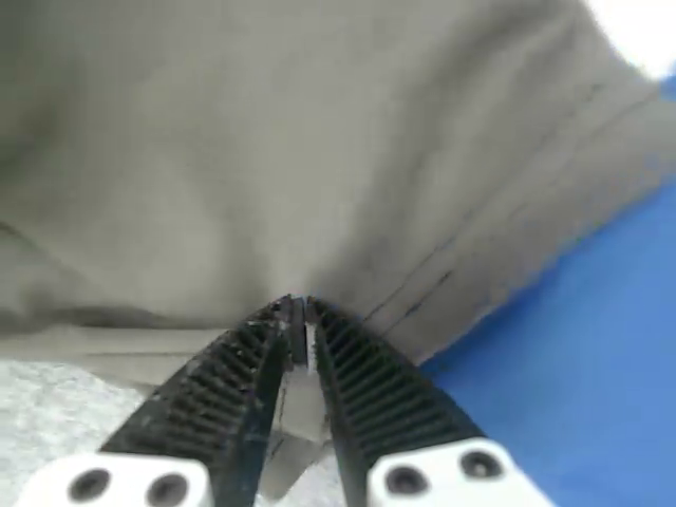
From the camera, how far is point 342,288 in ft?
0.457

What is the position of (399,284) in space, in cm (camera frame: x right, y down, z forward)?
(1.9, 1.1, 13.6)

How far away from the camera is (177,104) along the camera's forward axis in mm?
128

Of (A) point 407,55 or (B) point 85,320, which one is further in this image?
(B) point 85,320

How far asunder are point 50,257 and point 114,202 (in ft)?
0.088

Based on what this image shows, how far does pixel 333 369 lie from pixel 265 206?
0.169ft

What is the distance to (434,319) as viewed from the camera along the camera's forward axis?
0.136 m

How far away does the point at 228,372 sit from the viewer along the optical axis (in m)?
0.101

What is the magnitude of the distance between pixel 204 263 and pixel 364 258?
0.047m

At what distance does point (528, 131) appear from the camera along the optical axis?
12.3cm

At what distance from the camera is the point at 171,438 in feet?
0.272

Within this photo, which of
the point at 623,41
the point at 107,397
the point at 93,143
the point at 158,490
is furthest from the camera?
the point at 107,397

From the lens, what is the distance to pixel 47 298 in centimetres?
14.5

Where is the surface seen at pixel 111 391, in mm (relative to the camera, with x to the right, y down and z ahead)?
(-75, 49, 165)

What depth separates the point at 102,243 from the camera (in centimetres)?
14.1

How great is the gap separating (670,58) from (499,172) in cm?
4.6

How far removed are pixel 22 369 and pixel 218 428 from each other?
11.3 centimetres

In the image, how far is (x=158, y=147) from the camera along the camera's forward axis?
0.436 feet

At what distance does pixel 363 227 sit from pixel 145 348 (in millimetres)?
77

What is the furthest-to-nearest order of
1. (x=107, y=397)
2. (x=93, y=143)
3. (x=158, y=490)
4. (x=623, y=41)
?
(x=107, y=397) → (x=93, y=143) → (x=623, y=41) → (x=158, y=490)

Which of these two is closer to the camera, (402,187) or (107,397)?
(402,187)

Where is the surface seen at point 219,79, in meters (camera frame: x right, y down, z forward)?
(-0.029, -0.044, 0.126)
